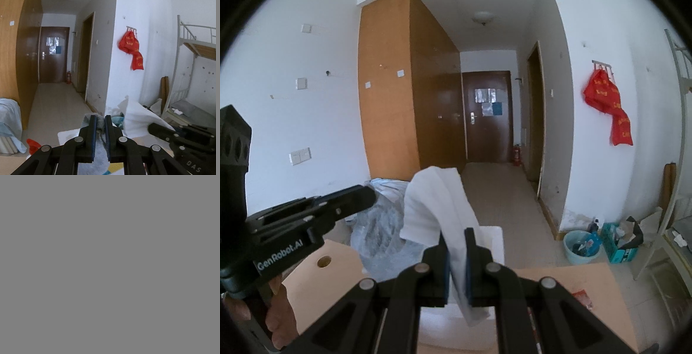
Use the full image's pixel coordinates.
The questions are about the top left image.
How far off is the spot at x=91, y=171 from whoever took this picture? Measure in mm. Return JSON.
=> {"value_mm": 123}
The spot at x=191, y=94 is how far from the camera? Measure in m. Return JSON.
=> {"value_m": 1.751}
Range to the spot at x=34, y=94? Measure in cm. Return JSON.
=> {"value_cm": 230.2}
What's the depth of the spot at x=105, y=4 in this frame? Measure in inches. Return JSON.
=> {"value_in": 57.0}
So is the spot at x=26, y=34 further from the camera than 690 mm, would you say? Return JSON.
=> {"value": true}
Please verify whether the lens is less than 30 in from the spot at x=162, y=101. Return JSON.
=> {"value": false}
